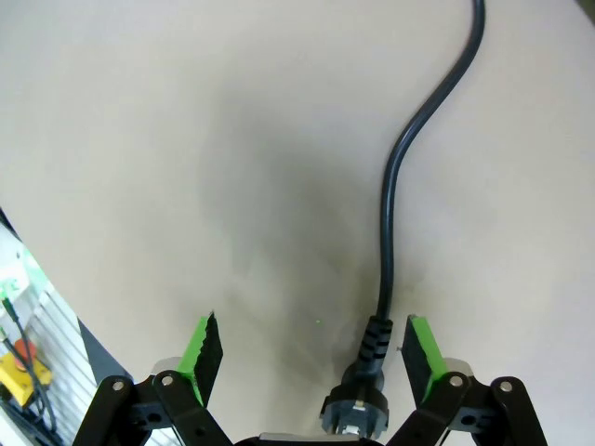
How much is the distance from the point at (535, 132) to the point at (48, 271), in mm? Digits only.
320
Report the depth value at the point at (48, 271). Use mm. Digits only.
191
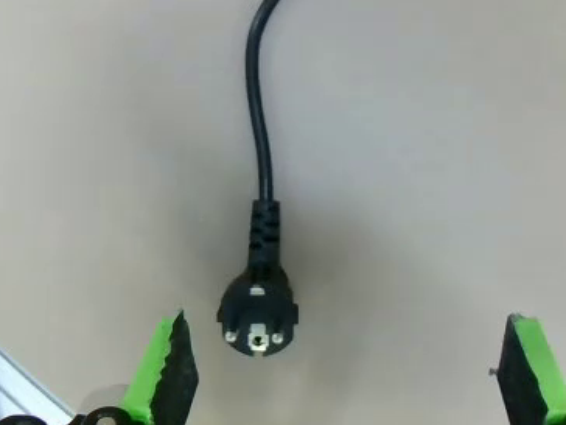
How much is the distance from the point at (443, 416) to the point at (450, 131), in mm? Digits only.
151
Report the depth value at the point at (87, 190). Use mm. Digits only.
271
